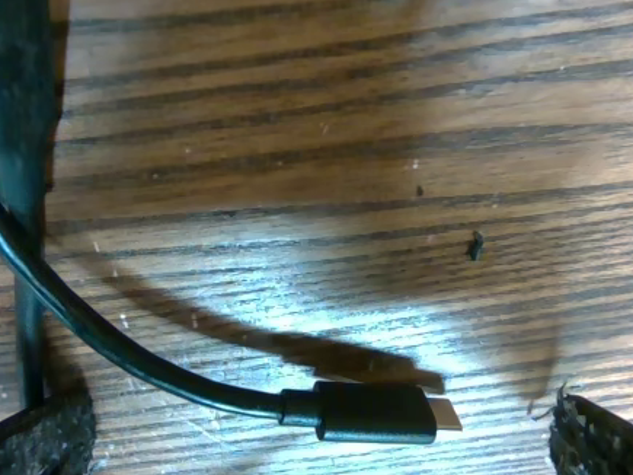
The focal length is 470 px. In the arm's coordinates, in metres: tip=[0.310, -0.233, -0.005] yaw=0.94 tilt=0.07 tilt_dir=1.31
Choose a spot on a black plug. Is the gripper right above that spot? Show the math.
Black plug: at (368, 413)
Where the gripper would land: (323, 416)
Error right in the picture ≈ 0.008 m
Error up in the picture ≈ 0.005 m
Picture right, in the arm's axes = (cos(yaw), sin(yaw)) = (cos(0.94), sin(0.94)) = (0.590, 0.808)
Picture up, in the arm's axes = (-sin(yaw), cos(yaw)) = (-0.808, 0.590)
Move = error right × picture right + error up × picture up = 0.008 × (0.590, 0.808) + 0.005 × (-0.808, 0.590) = (0.001, 0.009) m
Goal = tip + move = (0.310, -0.233) + (0.001, 0.009) = (0.311, -0.224) m
Length of the move = √(0.001² + 0.009²) = 0.009 m
Lined up (within 0.02 m)? 0.009 < 0.02, so yes
